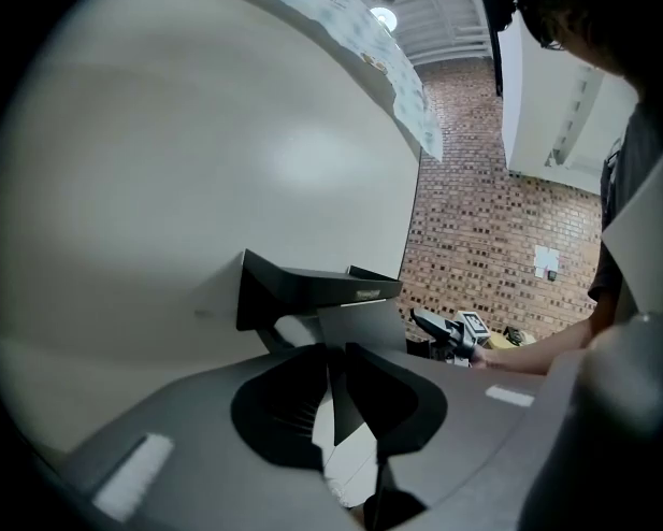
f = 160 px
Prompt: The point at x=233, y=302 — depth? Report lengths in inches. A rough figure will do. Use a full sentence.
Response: In this image, the depth of the point at x=233, y=302 is roughly 7 in.

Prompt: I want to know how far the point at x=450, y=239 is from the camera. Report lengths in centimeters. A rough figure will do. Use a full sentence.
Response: From where the picture was taken, the point at x=450, y=239 is about 162 cm away.

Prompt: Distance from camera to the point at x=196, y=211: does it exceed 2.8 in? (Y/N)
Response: Y

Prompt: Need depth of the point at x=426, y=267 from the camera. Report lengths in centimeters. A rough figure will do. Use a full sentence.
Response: Looking through the camera, the point at x=426, y=267 is about 180 cm away.

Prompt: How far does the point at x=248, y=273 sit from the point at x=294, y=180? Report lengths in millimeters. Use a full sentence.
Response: The estimated distance from the point at x=248, y=273 to the point at x=294, y=180 is 126 mm.

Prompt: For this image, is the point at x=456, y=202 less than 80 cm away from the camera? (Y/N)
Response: N

